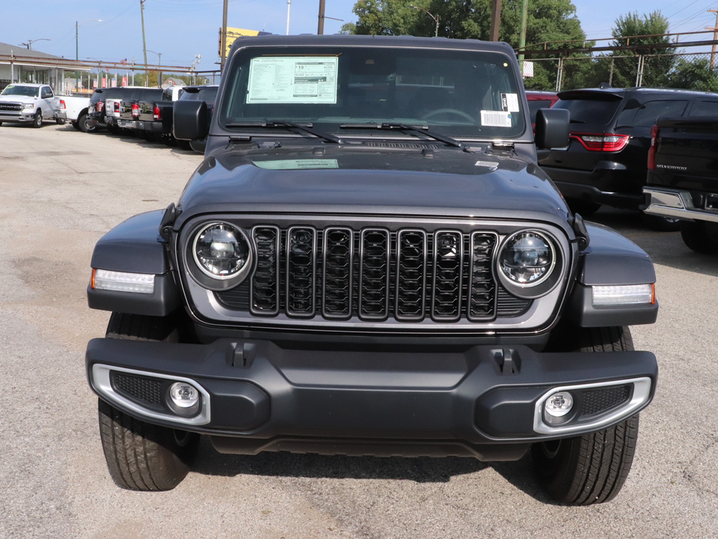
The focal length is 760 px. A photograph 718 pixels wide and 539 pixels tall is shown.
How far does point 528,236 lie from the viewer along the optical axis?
253 centimetres

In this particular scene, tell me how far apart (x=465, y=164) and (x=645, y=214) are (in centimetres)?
823

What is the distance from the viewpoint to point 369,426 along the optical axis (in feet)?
7.90

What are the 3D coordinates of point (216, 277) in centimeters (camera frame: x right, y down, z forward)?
(-48, 3, 254)

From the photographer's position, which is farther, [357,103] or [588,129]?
[588,129]

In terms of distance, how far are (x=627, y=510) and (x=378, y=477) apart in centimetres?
103

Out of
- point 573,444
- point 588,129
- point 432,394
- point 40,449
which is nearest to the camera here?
point 432,394

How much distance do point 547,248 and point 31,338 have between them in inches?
149

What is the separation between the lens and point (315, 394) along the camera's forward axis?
2369 mm

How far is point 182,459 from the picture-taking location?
3.14 m

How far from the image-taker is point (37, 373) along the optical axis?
14.3 feet

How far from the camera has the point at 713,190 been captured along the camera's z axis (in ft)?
23.8

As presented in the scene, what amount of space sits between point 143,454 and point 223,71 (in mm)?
2012

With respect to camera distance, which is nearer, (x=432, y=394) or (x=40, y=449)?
(x=432, y=394)

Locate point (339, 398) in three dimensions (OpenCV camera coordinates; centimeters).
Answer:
(-6, 40, 237)

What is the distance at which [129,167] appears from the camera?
1584cm

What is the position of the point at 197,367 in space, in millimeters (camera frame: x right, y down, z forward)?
(-516, 314, 2416)

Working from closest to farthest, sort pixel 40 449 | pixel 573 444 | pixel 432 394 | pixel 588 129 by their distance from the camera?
pixel 432 394 < pixel 573 444 < pixel 40 449 < pixel 588 129

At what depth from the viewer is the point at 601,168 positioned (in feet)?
30.0

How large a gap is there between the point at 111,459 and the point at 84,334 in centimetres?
243

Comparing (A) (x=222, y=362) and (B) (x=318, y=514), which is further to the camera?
(B) (x=318, y=514)

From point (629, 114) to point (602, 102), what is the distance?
0.41 m

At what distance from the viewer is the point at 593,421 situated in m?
2.53
